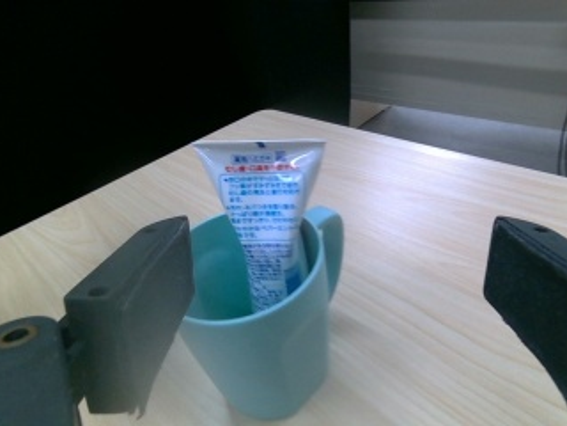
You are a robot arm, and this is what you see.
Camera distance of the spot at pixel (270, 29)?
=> That's 38.3 in.
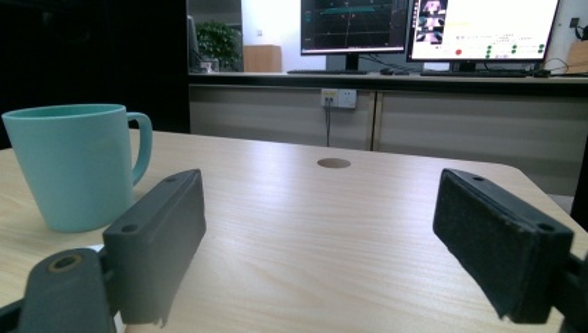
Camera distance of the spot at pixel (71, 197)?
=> That's 9.7 in.
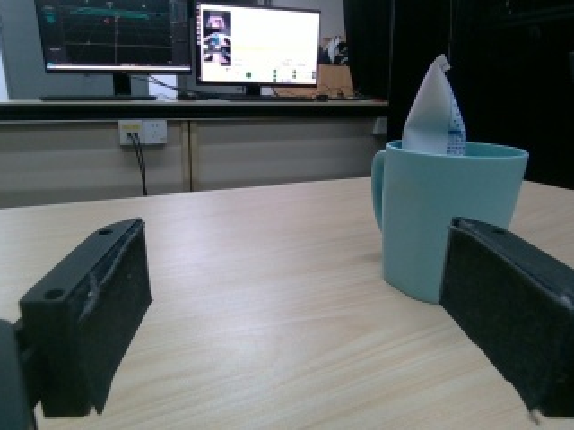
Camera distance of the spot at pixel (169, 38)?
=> That's 63.6 in.
